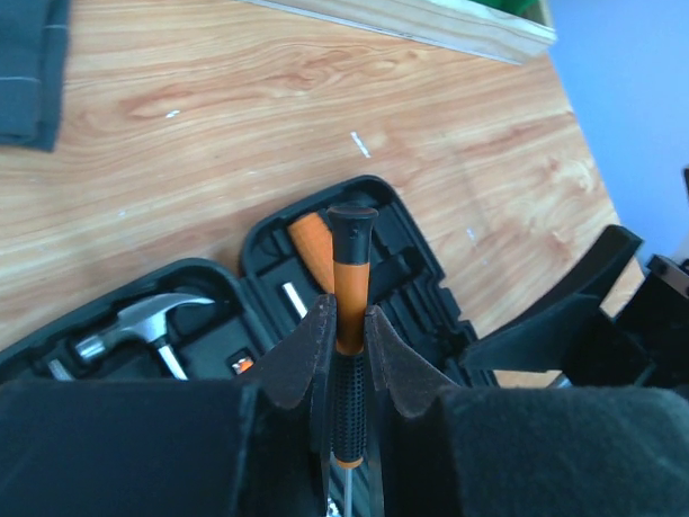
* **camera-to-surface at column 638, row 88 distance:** 57.0 centimeters.
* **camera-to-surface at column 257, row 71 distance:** 34.7 centimeters.
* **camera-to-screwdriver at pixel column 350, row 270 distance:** 13.4 centimeters.
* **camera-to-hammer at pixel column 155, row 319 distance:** 25.0 centimeters.
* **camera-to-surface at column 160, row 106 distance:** 30.2 centimeters.
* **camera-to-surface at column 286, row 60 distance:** 36.4 centimeters.
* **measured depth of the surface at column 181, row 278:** 26.1 centimeters.
